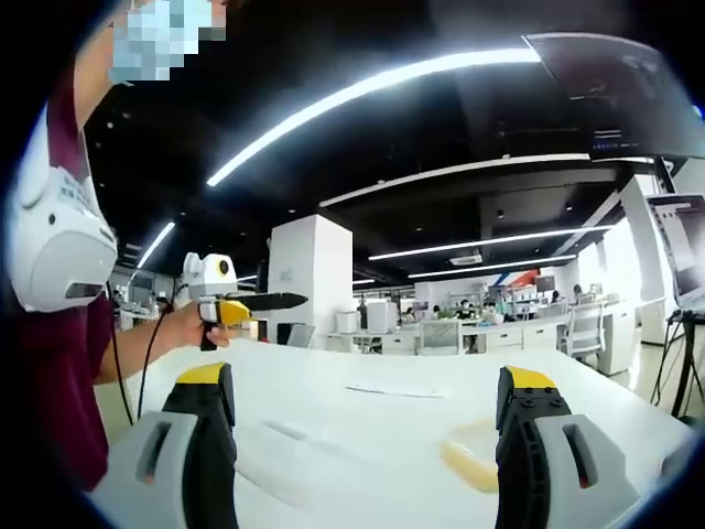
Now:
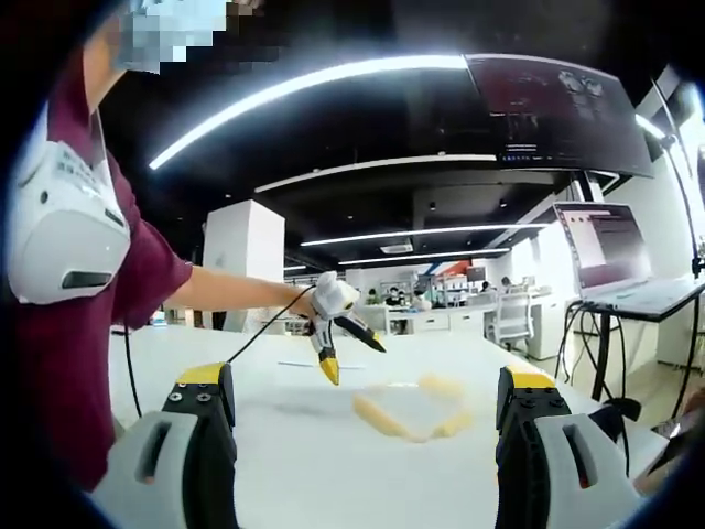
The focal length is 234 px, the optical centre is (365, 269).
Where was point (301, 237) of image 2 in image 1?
[369, 251]
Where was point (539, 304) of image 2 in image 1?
[610, 314]
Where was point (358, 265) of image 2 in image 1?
[427, 277]
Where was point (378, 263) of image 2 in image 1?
[447, 276]
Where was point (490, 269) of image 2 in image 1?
[559, 277]
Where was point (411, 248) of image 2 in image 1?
[480, 259]
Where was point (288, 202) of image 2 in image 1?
[354, 215]
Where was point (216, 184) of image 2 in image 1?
[278, 200]
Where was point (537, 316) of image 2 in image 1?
[608, 327]
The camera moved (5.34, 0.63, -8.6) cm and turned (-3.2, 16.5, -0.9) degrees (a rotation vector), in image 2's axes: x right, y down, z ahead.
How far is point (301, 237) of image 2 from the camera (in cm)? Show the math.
Same point in image 1: (369, 251)
Lens distortion: small
Without the rotation = (369, 251) rotated by (3.2, -16.5, 0.9) degrees = (300, 236)
Parallax in x = 300 - 301 = -1 px, too small to triangulate
Estimated depth ≈ 527.7 cm
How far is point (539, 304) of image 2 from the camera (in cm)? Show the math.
Same point in image 1: (610, 314)
Lens distortion: too large to triangulate
Estimated depth ≈ 218.8 cm
